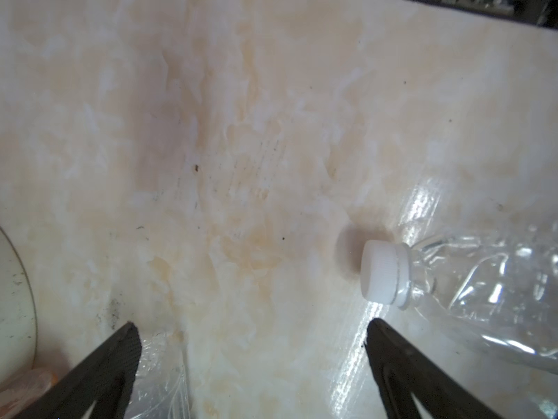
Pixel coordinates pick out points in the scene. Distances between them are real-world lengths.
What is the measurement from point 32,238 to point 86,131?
0.358 ft

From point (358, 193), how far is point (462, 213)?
5.7cm

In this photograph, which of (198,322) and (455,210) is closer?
(455,210)

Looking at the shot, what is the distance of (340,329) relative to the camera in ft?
0.549

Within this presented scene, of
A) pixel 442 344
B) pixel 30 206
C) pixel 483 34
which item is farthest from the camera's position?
pixel 30 206

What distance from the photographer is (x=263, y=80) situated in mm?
150

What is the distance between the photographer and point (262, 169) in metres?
0.158

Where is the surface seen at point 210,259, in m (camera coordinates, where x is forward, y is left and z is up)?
(0.171, 0.052, -0.034)

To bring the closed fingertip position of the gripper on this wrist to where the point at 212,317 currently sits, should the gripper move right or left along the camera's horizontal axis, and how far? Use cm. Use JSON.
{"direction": "left", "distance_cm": 3.9}

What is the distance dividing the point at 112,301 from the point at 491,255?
0.882 feet

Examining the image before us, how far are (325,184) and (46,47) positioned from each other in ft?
0.793

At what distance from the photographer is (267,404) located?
18.1 centimetres

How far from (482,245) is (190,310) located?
195mm

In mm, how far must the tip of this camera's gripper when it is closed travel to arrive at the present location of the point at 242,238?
77

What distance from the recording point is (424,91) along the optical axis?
143mm

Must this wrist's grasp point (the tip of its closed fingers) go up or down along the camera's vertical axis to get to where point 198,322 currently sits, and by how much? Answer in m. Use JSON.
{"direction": "down", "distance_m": 0.035}

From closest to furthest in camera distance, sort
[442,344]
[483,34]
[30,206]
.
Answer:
1. [483,34]
2. [442,344]
3. [30,206]

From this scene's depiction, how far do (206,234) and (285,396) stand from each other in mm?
125

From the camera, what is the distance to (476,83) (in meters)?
0.140

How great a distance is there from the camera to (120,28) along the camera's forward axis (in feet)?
0.509

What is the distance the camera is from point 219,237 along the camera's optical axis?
0.168 m

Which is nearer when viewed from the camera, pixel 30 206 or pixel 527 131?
pixel 527 131

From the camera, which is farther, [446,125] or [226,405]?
[226,405]

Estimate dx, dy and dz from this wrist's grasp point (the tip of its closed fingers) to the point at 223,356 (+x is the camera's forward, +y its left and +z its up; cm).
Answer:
(8.5, 3.2, -5.9)

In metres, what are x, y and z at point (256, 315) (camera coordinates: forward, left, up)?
(0.173, 0.018, -0.072)

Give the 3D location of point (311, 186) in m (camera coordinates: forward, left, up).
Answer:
(0.156, -0.020, 0.014)

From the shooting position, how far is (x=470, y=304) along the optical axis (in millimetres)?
156
